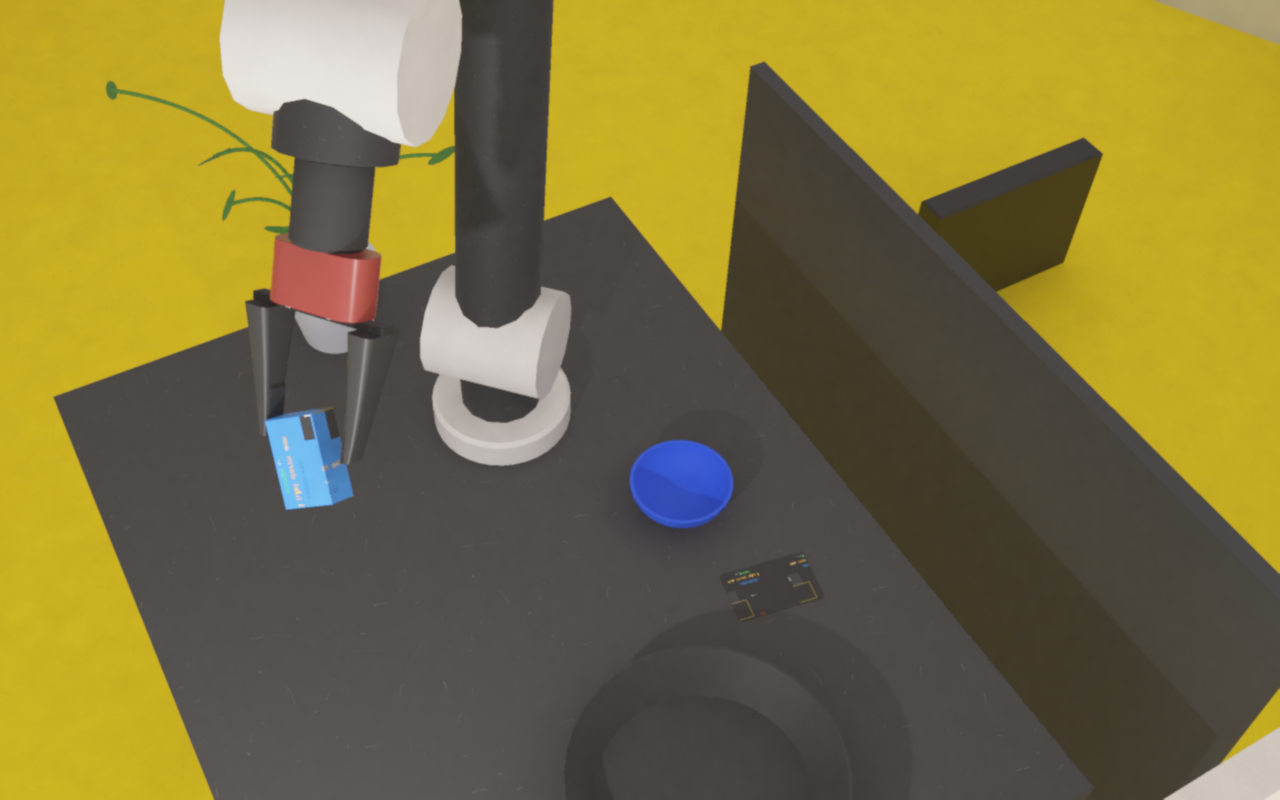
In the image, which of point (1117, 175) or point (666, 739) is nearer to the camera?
point (666, 739)

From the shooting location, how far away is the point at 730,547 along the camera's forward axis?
135.2 cm

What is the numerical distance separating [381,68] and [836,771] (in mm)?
686

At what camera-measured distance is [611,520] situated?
136.8cm

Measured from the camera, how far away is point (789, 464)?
1.419 metres

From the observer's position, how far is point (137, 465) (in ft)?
4.568

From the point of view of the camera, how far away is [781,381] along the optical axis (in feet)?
6.208

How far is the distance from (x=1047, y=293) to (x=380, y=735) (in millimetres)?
1800

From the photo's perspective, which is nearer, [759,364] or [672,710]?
[672,710]

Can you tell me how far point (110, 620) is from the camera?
6.970 ft

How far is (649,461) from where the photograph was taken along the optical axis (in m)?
1.389

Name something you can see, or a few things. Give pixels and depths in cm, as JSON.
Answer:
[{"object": "bowl", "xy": [681, 483], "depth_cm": 139.4}]

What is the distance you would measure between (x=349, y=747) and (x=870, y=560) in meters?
0.512

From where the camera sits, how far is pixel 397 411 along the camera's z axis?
1447mm

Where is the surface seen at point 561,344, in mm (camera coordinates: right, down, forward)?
(-77, -54, 1375)

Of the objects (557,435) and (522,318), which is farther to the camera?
(557,435)

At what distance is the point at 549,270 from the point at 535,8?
50.4 centimetres

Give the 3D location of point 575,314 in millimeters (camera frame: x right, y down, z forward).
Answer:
(-71, -94, 1543)
